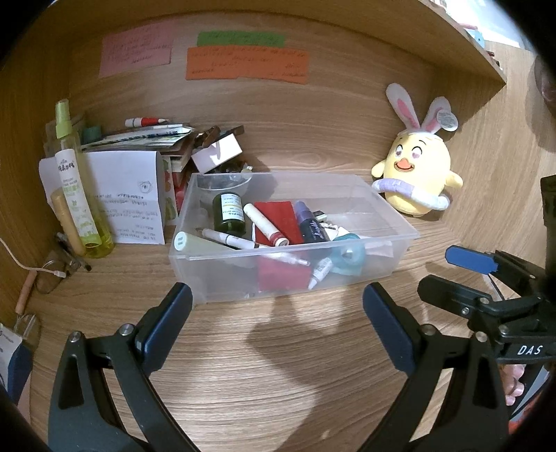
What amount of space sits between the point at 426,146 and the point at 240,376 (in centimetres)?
44.7

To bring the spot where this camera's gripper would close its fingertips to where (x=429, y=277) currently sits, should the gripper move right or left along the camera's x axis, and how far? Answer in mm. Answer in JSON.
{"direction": "right", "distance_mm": 97}

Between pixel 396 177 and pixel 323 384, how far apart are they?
367 mm

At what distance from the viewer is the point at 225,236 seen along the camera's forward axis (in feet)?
0.77

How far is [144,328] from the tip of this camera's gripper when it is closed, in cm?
8.4

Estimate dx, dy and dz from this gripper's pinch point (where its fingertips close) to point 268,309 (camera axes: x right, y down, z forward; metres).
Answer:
(-0.009, 0.051, 0.077)

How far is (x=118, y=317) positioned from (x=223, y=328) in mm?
120

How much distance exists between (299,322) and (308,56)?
40.7cm

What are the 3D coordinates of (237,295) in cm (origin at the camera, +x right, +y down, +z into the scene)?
(-4.0, 6.9, 20.3)

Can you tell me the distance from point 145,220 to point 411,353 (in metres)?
0.30

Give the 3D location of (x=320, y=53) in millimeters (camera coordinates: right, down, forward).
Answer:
(77, -310, 286)

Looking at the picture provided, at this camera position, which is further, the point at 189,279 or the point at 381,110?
the point at 381,110

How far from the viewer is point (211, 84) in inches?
11.42

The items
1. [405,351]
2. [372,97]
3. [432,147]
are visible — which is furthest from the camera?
[372,97]

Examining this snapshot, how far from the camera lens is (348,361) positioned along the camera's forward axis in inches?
6.39

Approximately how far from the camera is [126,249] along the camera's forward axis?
0.819 ft

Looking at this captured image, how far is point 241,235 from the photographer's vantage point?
0.26 metres

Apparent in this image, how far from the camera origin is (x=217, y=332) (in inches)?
7.08

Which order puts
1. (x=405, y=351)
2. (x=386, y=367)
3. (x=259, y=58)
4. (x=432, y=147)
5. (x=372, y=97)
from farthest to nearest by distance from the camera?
(x=372, y=97)
(x=432, y=147)
(x=259, y=58)
(x=386, y=367)
(x=405, y=351)

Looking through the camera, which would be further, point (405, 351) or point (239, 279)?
point (239, 279)

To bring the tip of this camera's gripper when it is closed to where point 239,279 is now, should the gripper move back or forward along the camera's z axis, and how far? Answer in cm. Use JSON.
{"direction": "forward", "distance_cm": 5.4}

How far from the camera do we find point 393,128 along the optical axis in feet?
1.31

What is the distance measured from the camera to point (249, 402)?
12.8cm

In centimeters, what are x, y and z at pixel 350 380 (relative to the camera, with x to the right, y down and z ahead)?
(6.6, 13.9, 14.6)

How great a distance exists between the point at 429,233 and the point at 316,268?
302 millimetres

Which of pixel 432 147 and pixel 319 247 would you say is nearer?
pixel 319 247

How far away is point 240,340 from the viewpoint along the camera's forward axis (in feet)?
0.58
